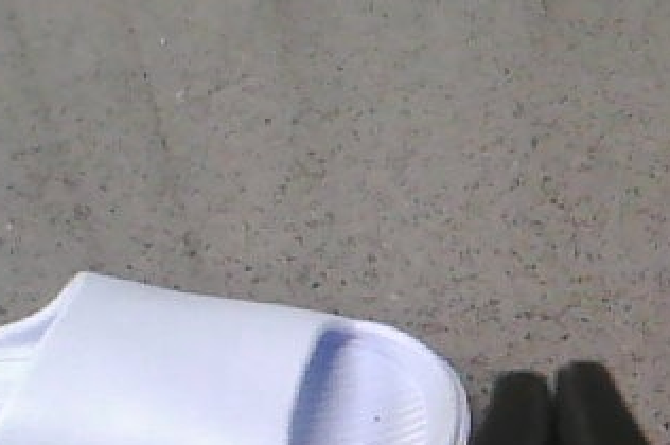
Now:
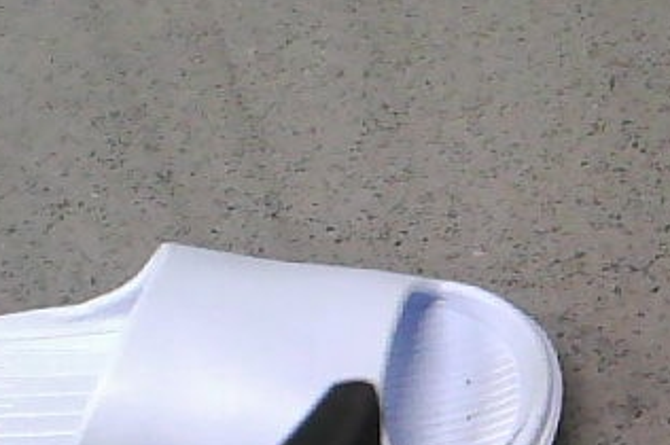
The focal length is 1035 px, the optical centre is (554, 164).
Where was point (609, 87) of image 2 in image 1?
[531, 146]
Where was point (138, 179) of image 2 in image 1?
[56, 213]
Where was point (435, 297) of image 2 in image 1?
[350, 336]
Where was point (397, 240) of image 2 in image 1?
[315, 282]
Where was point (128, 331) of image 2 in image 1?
[36, 359]
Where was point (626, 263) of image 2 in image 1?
[539, 312]
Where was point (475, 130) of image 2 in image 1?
[399, 180]
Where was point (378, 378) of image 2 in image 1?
[287, 412]
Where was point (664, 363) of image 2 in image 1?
hidden
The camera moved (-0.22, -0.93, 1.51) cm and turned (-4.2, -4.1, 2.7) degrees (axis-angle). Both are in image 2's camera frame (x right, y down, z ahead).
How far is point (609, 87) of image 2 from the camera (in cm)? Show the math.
Match in image 1: (531, 146)
Lens distortion: small
Without the rotation = (531, 146) rotated by (4.2, 4.1, -2.7) degrees = (603, 69)
Disparity in y = 69 - 87 = -18 px
Pixels from centre = 69 - 164 = -95 px
Depth = (focal length * move down - pixels from centre * move ahead) / disparity = (1035 * (-0.93) - (-95) * 1.51) / (-18) = (-962.55 - (-143.45)) / (-18) = -819.1 / (-18) = 45.5 cm
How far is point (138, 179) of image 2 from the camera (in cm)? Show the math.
Match in image 1: (56, 213)
Lens distortion: small
Without the rotation = (56, 213) rotated by (4.2, 4.1, -2.7) degrees = (146, 158)
Disparity in y = 158 - 179 = -21 px
Pixels from centre = 158 - 164 = -6 px
Depth = (focal length * move down - pixels from centre * move ahead) / disparity = (1035 * (-0.93) - (-6) * 1.51) / (-21) = (-962.55 - (-9.06)) / (-21) = -953.49 / (-21) = 45.4 cm
